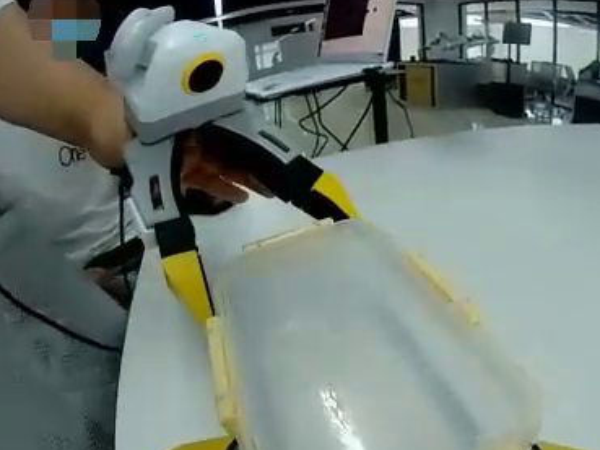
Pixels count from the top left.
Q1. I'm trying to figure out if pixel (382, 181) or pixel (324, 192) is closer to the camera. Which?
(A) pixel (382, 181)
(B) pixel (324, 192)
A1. (B)

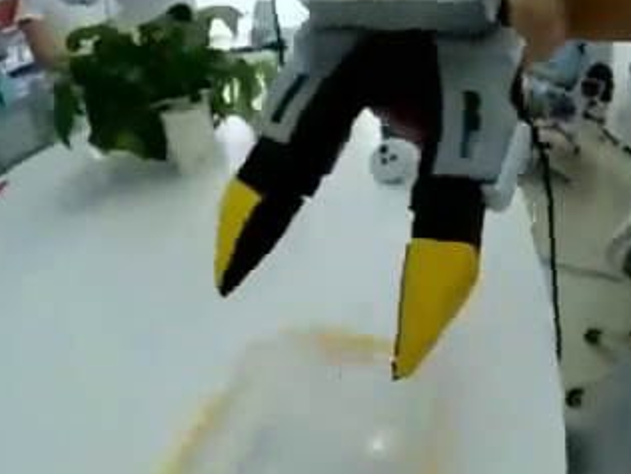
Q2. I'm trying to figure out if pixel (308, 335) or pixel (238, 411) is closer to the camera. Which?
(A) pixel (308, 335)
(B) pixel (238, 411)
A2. (B)

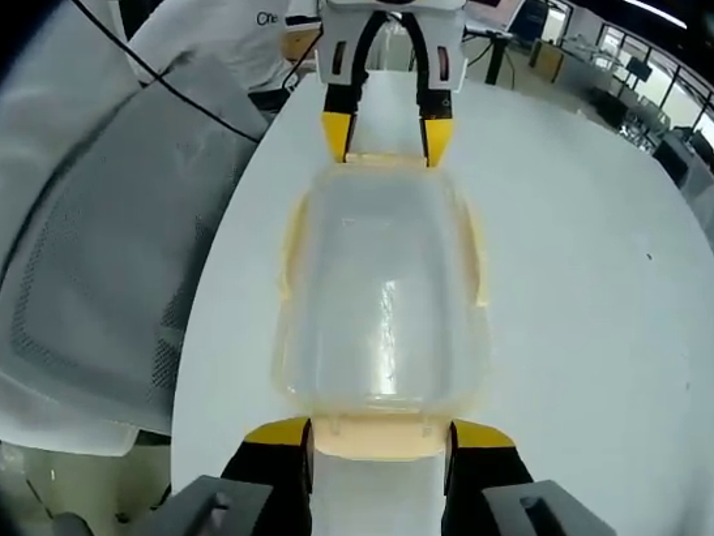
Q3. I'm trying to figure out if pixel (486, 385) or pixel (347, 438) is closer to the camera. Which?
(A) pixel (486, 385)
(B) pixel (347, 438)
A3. (B)

